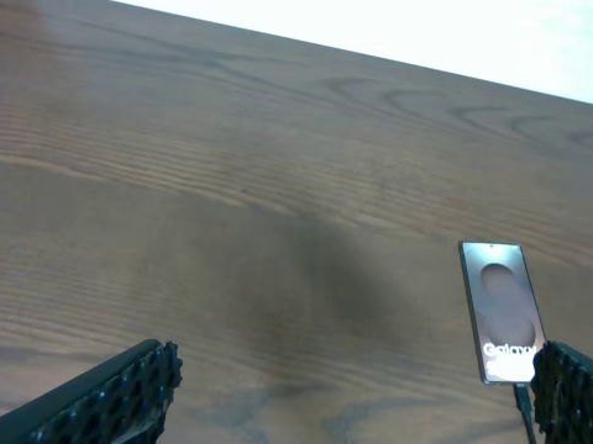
What left-right shift would put the TCP in line with the phone at [503, 304] (centimeters)? Just the number. Count right as positive.
+16.4

How far in the gripper's pointing direction does the phone at [503, 304] lie beyond the fingertips (centimeters)? Just the number.
29.1

